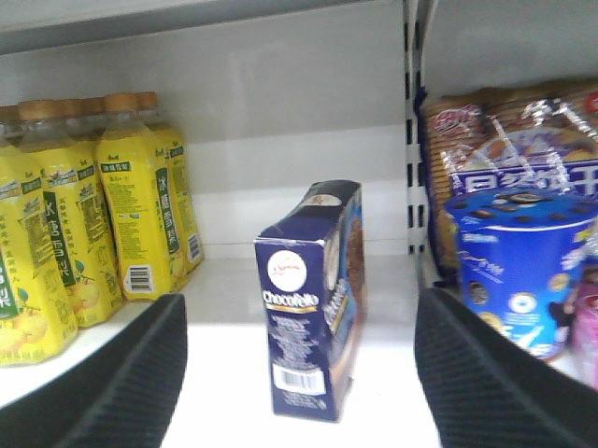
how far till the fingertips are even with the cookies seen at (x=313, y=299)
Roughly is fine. Roughly 12cm.
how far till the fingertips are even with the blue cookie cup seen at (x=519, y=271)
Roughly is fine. Roughly 16cm.
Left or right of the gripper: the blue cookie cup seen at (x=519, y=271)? Looks like right.
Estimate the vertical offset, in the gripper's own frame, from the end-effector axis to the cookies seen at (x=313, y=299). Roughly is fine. The gripper's vertical error to the cookies seen at (x=313, y=299), expressed in its own frame, is 7cm down.
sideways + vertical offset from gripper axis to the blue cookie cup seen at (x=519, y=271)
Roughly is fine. It's 14cm to the right and 7cm down in the gripper's frame.
